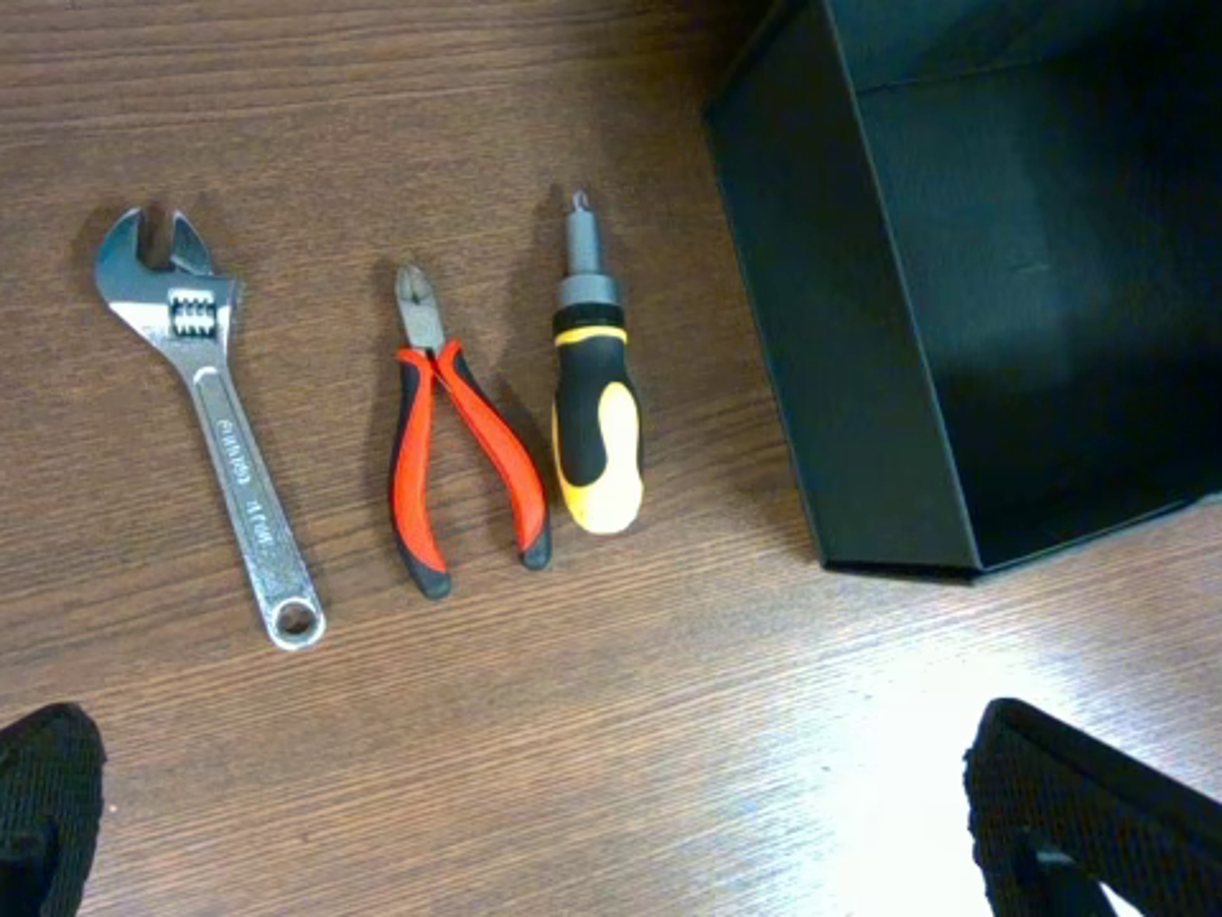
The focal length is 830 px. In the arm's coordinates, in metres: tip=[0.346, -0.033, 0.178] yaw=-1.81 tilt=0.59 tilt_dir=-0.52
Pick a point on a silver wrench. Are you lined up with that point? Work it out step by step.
Silver wrench: at (176, 304)
Where the gripper would land: (449, 615)
Error right in the picture ≈ -0.090 m
Error up in the picture ≈ 0.099 m
Picture right, in the arm's axes = (cos(yaw), sin(yaw)) = (cos(-1.81), sin(-1.81)) = (-0.237, -0.972)
Picture up, in the arm's axes = (-sin(yaw), cos(yaw)) = (0.972, -0.237)
Move = error right × picture right + error up × picture up = -0.090 × (-0.237, -0.972) + 0.099 × (0.972, -0.237) = (0.118, 0.064) m
New position = tip + move = (0.346, -0.033) + (0.118, 0.064) = (0.464, 0.031) m
Distance to move = √(0.118² + 0.064²) = 0.134 m
Lined up (within 0.02 m)? 0.134 ≥ 0.02, so no
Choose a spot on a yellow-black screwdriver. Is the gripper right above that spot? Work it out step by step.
Yellow-black screwdriver: at (594, 416)
Where the gripper would land: (449, 615)
Error right in the picture ≈ 0.044 m
Error up in the picture ≈ 0.066 m
Picture right, in the arm's axes = (cos(yaw), sin(yaw)) = (cos(-1.81), sin(-1.81)) = (-0.237, -0.972)
Picture up, in the arm's axes = (-sin(yaw), cos(yaw)) = (0.972, -0.237)
Move = error right × picture right + error up × picture up = 0.044 × (-0.237, -0.972) + 0.066 × (0.972, -0.237) = (0.054, -0.058) m
New position = tip + move = (0.346, -0.033) + (0.054, -0.058) = (0.400, -0.091) m
Distance to move = √(0.054² + (-0.058)²) = 0.079 m
Lined up (within 0.02 m)? 0.079 ≥ 0.02, so no
